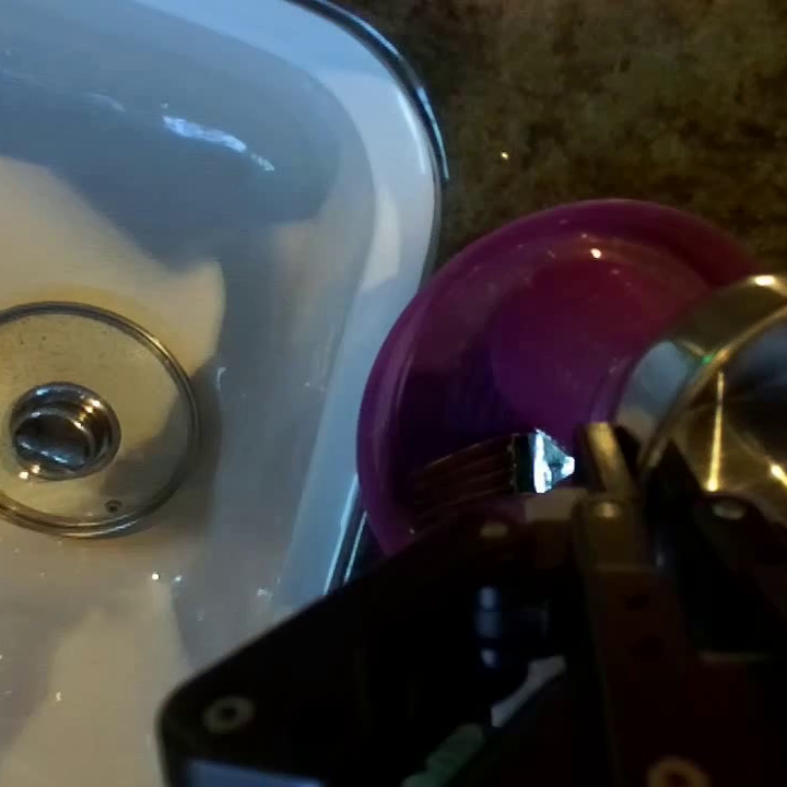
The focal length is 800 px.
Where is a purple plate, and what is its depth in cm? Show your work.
Position in the image: (523, 335)
Opposite edges: (359, 476), (687, 214)
Size in the image = √((687 − 359)² + (476 − 214)²) = 420 px
True size ≈ 15.5 cm
Depth = focal length × true size ÷ size in the image = 800 × 15.5 ÷ 420 = 29.5 cm
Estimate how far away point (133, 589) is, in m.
0.548
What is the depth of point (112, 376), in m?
0.506
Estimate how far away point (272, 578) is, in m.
0.403
